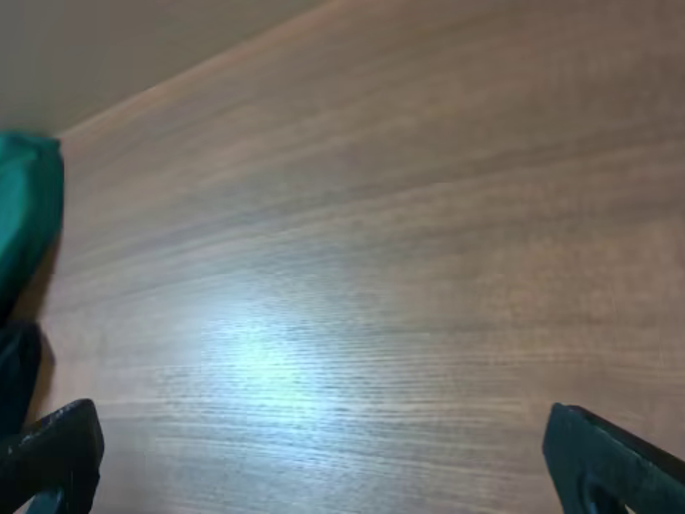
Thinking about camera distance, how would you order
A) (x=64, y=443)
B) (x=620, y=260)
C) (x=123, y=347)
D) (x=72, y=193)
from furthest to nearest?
(x=72, y=193)
(x=123, y=347)
(x=620, y=260)
(x=64, y=443)

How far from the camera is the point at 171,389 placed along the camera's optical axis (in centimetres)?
36.0

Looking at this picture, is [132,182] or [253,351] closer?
[253,351]

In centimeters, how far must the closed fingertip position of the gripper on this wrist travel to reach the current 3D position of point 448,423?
17.7

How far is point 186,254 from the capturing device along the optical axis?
0.412 metres

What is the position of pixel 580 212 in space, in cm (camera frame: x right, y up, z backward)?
(13.2, 2.5, -25.9)

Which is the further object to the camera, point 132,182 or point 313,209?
point 132,182

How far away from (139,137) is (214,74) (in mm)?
119

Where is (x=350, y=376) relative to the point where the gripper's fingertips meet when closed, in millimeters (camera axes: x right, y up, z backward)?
(7, -40, -196)

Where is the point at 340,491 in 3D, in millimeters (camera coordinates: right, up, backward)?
(-1, -135, -266)

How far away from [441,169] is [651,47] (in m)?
0.138

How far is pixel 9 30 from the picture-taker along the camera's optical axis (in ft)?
1.632

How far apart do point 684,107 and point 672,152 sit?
1.10 inches

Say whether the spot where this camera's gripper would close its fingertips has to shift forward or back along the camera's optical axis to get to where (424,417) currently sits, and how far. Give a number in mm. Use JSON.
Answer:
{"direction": "forward", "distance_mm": 164}

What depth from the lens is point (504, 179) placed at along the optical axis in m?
0.288

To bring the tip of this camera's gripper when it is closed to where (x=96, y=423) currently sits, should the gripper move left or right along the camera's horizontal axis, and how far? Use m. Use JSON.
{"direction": "left", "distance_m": 0.048}

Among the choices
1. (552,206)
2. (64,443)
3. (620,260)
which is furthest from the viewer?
(552,206)

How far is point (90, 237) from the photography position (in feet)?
1.649

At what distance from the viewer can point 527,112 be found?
0.298 meters

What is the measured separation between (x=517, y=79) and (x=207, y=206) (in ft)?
0.902

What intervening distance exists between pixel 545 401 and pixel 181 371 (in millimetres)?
262

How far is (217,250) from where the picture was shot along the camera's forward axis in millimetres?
393

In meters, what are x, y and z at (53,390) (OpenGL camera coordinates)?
(-0.276, -0.127, -0.434)

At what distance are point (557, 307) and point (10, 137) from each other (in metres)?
0.685

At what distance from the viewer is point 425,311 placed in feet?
0.923

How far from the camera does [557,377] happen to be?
23.4 centimetres

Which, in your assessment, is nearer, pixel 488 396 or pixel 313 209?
pixel 488 396
